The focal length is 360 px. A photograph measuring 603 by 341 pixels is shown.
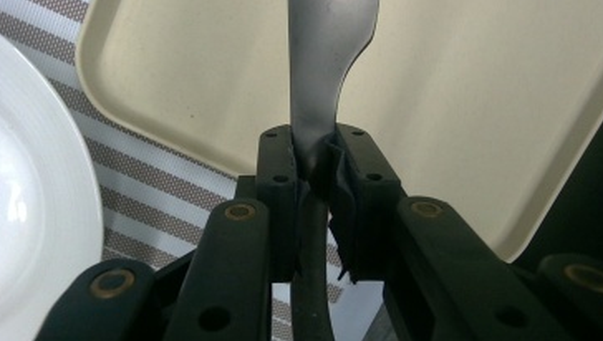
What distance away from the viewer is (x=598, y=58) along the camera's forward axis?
0.206 m

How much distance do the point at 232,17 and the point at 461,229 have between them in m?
0.169

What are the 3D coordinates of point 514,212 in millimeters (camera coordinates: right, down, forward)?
(126, 25, 217)

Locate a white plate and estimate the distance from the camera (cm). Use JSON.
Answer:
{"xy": [2, 196], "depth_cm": 19.7}

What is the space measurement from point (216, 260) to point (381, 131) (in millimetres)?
161

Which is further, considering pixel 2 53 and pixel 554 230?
pixel 554 230

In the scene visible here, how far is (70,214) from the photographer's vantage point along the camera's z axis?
18.3cm

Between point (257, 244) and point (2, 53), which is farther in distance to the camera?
point (2, 53)

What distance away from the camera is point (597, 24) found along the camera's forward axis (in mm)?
203

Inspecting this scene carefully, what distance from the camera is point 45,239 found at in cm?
19.4

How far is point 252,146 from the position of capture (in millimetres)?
205

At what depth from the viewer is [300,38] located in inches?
3.55

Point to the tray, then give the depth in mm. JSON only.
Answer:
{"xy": [466, 96], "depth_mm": 206}

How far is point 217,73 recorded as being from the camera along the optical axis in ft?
0.649

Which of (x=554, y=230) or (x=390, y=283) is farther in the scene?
(x=554, y=230)

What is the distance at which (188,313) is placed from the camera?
0.170 ft

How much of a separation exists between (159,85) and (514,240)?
222 mm

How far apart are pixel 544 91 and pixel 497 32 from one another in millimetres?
43

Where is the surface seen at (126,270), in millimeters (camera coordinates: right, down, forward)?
(-31, 18, 61)

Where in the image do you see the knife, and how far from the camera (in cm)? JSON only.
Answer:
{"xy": [327, 72], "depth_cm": 9.4}
